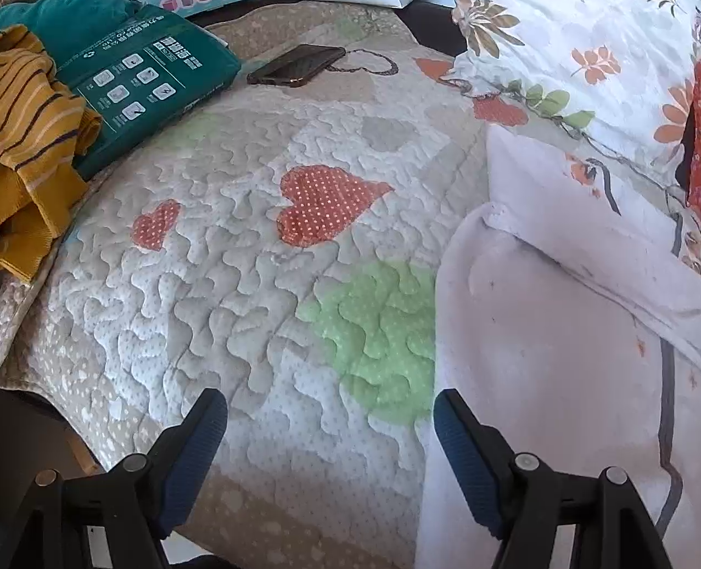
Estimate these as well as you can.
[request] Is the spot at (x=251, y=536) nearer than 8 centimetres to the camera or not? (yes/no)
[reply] no
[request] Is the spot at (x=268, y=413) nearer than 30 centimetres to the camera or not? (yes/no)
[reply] yes
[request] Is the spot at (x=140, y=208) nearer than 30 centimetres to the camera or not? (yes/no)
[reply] yes
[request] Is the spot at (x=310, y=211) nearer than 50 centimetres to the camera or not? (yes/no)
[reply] yes
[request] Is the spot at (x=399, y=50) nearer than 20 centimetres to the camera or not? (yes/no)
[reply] no
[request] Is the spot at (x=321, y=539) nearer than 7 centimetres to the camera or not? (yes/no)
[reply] no
